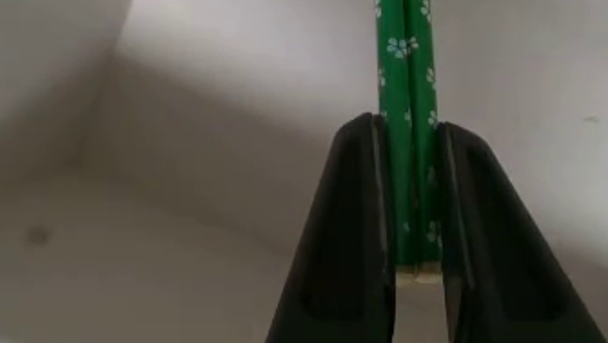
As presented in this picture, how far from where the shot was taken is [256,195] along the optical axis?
10.98 inches

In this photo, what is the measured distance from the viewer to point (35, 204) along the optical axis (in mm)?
236

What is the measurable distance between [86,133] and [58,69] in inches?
2.05

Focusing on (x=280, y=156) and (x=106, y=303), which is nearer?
(x=106, y=303)

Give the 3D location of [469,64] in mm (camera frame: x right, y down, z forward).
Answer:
(73, -47, 253)

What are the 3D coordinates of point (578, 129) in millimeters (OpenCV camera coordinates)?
(123, -19, 255)

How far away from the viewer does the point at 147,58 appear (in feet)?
0.88

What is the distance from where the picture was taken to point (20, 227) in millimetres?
218

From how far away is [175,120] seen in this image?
0.28m

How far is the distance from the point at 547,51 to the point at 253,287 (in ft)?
0.53

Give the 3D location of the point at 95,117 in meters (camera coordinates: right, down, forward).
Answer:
(-0.093, -0.025, 0.278)

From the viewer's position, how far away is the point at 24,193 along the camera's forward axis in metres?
0.24

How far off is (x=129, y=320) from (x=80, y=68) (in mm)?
110

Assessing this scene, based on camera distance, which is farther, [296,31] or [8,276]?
[296,31]

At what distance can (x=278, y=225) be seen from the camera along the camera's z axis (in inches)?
11.06

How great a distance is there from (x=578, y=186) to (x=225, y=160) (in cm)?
16.2

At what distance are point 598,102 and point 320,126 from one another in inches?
4.89

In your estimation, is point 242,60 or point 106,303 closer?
point 106,303

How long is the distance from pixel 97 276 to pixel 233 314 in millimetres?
48

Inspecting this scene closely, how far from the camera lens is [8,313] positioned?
175 millimetres

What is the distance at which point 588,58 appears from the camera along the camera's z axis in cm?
24.6
